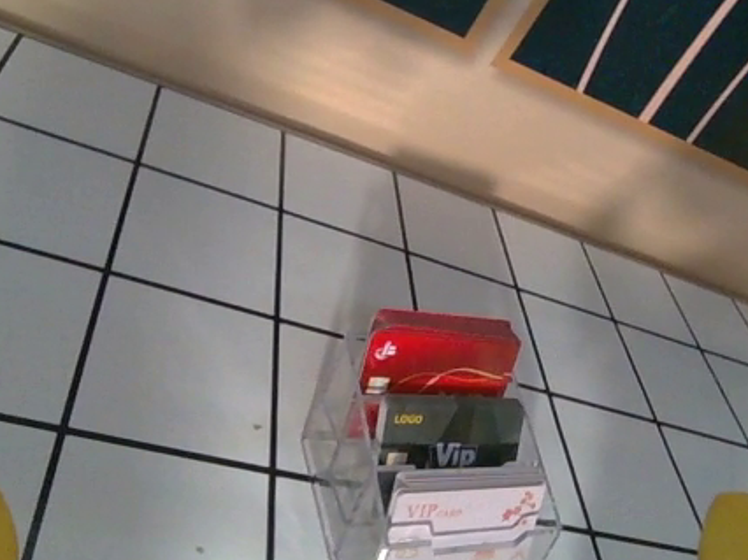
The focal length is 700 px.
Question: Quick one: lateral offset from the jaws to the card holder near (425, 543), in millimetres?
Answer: 32 millimetres to the right

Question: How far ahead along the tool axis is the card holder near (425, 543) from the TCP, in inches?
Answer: 5.7 inches

